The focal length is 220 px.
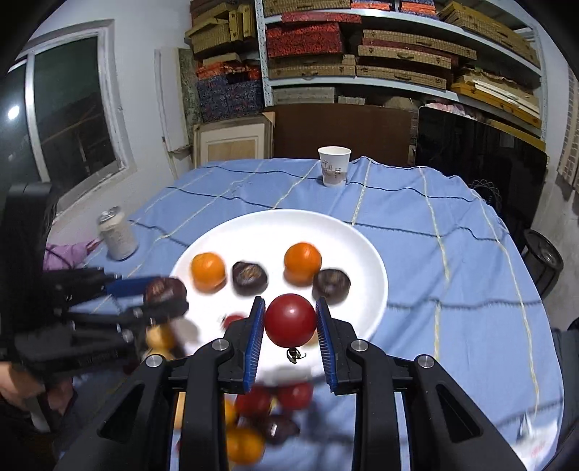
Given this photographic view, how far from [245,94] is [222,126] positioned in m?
0.286

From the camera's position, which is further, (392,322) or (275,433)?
(392,322)

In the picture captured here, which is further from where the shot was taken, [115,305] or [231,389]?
[115,305]

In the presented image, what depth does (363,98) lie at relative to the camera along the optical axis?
1060 mm

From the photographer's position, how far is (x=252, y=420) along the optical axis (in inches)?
5.43

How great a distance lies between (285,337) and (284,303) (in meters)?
0.018

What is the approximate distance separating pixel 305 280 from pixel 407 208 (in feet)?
0.925

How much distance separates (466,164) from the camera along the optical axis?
88.9cm

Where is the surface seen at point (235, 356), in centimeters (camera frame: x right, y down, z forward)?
(-2.1, 4.0, 7.4)

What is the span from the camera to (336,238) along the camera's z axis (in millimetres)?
307

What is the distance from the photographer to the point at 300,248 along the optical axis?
25.4cm

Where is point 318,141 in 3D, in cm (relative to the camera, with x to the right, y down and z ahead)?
(16.8, -62.7, 122.4)

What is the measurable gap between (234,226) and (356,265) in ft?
0.609

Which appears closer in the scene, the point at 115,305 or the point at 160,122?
the point at 115,305

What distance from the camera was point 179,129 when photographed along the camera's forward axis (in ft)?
4.355

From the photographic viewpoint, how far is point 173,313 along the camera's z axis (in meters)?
0.146

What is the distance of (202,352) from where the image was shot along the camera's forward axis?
70mm
